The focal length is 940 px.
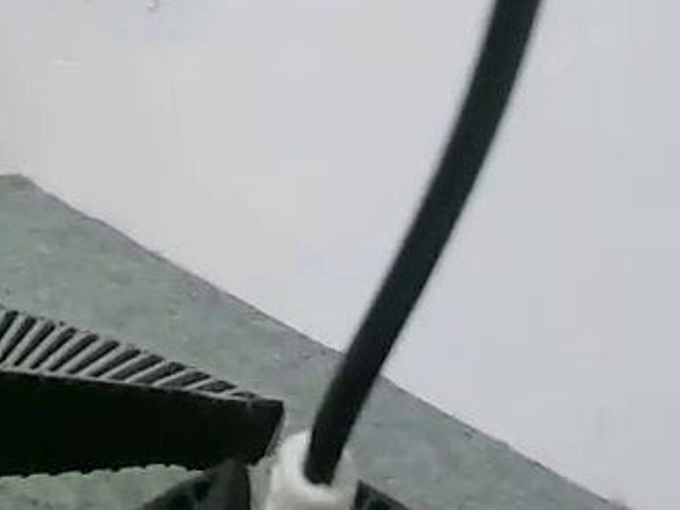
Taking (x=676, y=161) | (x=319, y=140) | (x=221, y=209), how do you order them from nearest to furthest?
(x=676, y=161)
(x=319, y=140)
(x=221, y=209)

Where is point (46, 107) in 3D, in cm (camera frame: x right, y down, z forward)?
(-23.5, -11.8, 76.6)

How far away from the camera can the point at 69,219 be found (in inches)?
29.42

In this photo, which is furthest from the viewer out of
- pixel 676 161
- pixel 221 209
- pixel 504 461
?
pixel 221 209

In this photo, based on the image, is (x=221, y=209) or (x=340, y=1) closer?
(x=340, y=1)

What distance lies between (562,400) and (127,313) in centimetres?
28.7

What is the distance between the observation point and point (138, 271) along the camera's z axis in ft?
2.254

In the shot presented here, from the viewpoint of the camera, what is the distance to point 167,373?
165 mm

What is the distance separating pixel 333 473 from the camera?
0.332 ft

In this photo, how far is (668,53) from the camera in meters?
0.481

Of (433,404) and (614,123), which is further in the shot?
(433,404)

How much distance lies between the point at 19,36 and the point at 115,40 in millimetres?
111

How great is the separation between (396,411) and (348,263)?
10.4 centimetres

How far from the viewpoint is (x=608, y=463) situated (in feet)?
1.757

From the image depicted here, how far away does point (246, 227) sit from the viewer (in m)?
0.667

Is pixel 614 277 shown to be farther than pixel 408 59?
No

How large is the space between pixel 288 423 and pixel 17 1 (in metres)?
0.434

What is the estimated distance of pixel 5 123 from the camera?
0.801m

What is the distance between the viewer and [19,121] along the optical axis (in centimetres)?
78.9

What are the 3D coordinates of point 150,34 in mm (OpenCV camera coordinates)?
(-135, -157, 684)

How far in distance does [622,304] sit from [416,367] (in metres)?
0.144

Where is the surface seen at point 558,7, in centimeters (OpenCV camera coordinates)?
(11.7, -13.2, 51.0)

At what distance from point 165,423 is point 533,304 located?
0.411 metres
